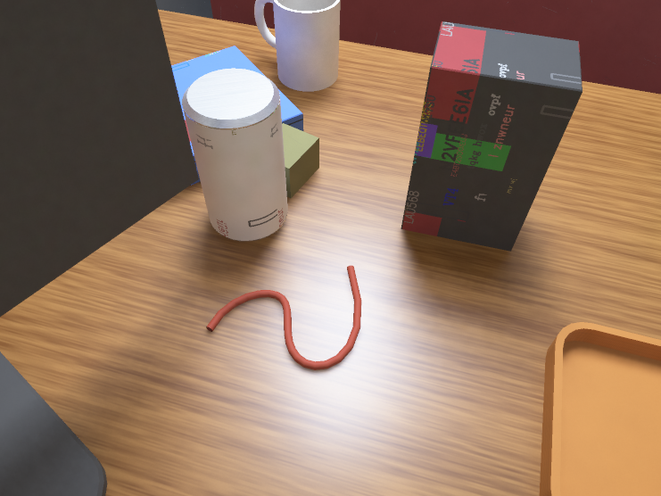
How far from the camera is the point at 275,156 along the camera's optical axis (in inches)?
15.01

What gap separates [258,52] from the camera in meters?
0.612

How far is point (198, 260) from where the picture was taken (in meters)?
0.423

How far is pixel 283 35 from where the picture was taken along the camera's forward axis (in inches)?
20.72

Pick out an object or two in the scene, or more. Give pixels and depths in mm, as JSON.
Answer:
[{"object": "can", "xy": [238, 152], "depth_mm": 357}, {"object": "mug", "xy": [303, 33], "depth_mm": 515}, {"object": "box", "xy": [489, 131], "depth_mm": 351}]

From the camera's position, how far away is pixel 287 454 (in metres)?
0.329

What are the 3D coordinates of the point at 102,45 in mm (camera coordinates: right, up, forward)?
(-105, 94, 246)

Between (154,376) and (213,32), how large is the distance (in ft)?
1.455

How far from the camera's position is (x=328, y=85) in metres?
0.570

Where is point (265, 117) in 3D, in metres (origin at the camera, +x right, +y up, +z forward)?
(-0.043, 0.086, 0.349)

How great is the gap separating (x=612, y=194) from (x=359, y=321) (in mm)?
270

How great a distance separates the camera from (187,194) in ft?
1.534

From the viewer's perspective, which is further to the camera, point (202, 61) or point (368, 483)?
point (202, 61)

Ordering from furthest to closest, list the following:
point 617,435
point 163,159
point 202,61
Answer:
point 202,61 → point 617,435 → point 163,159

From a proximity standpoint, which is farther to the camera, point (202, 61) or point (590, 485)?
point (202, 61)

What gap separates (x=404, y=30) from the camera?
87.7 cm

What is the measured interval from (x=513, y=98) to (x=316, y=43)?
258 mm

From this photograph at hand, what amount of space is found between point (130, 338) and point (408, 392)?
0.650ft
